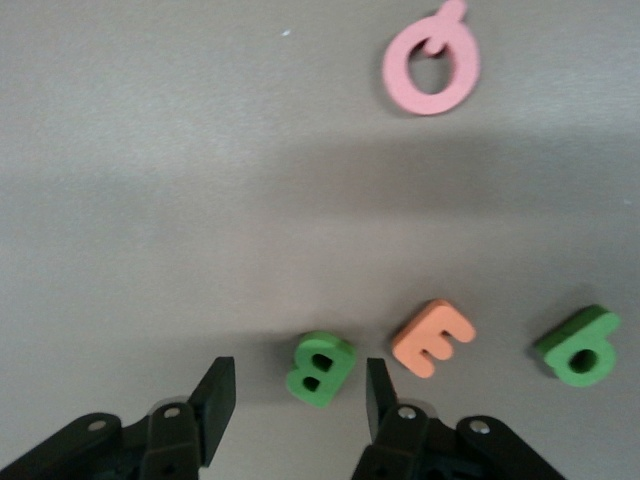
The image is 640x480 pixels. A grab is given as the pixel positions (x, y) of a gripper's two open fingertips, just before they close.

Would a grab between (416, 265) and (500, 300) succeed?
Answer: No

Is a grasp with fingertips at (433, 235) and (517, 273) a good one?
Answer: No

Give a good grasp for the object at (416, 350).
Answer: [[393, 303], [466, 365]]

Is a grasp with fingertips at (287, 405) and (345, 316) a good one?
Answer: Yes

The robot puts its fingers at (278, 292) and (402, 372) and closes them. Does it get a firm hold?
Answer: No

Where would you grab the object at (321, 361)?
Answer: [[271, 340], [363, 387]]

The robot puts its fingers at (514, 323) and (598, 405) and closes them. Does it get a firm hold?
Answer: Yes

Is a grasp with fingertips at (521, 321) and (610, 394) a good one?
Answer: Yes

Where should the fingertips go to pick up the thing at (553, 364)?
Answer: [[550, 306], [617, 383]]

